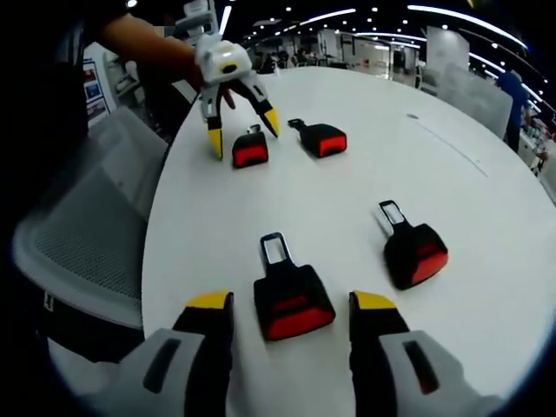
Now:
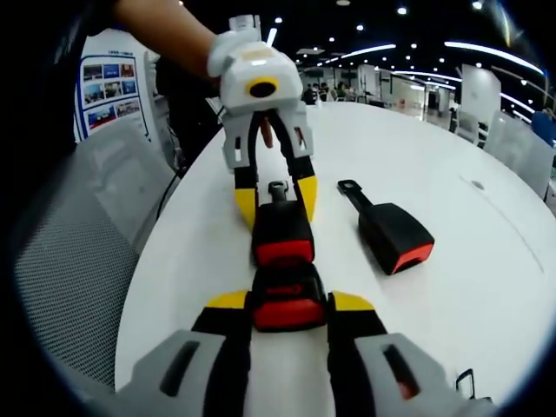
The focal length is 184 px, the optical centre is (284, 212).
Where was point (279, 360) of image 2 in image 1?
[259, 204]
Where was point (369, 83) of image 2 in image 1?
[330, 47]
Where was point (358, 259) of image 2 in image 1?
[301, 154]
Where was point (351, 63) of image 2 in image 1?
[310, 29]
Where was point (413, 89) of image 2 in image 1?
[377, 49]
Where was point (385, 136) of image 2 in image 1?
[333, 90]
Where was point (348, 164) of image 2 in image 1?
[298, 111]
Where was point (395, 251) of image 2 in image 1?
[318, 140]
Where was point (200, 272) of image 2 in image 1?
[204, 181]
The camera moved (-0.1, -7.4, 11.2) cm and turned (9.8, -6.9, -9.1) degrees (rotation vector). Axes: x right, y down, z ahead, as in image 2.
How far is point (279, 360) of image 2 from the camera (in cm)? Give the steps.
In image 1: (259, 204)
Lens distortion: too large to triangulate
Depth by eye ≈ 9.2 cm
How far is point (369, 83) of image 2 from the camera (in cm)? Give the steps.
In image 1: (330, 47)
Lens distortion: too large to triangulate
Depth by eye ≈ 437.9 cm
